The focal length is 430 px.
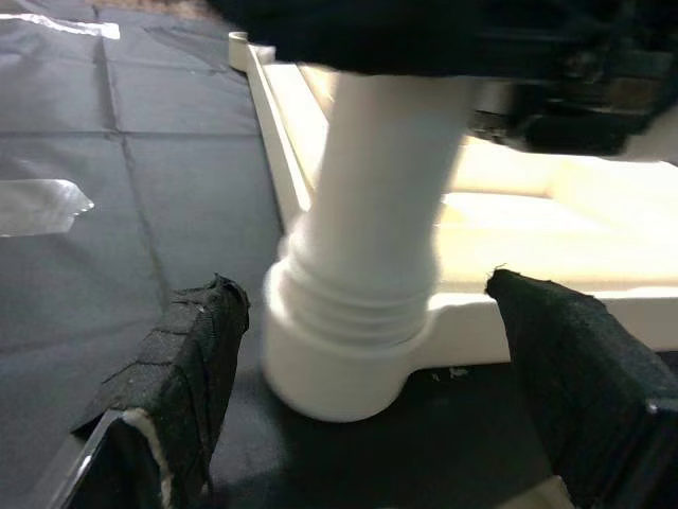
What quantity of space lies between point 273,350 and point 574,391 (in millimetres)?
100

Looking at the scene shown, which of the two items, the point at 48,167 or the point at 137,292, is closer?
the point at 137,292

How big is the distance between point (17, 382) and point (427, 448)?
0.464ft

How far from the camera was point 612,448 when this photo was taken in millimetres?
62

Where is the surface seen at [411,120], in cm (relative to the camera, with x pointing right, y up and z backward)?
(1.5, 3.0, -9.6)

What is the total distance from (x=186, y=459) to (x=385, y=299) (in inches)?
2.63

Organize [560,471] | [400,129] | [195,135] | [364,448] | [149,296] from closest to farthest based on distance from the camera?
[560,471] → [400,129] → [364,448] → [149,296] → [195,135]

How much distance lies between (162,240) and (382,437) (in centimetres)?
14.4

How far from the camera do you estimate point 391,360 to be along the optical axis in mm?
134

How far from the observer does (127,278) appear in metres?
0.19

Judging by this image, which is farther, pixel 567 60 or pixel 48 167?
pixel 48 167

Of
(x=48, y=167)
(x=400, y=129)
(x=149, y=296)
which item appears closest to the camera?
(x=400, y=129)

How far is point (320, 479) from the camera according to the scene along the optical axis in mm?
139

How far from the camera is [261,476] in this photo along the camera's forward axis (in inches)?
5.29

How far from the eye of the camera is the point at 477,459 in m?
0.16

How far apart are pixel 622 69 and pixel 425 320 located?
3.23 inches

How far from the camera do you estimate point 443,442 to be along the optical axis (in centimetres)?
16.1

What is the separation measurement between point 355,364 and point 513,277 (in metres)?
0.06

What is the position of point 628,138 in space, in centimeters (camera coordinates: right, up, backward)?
(6.5, 2.6, -9.8)

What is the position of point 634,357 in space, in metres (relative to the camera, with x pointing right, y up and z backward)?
(0.044, -0.016, -0.066)

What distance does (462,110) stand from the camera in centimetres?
9.7

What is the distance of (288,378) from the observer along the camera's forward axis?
0.482 ft

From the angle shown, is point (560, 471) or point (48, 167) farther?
point (48, 167)
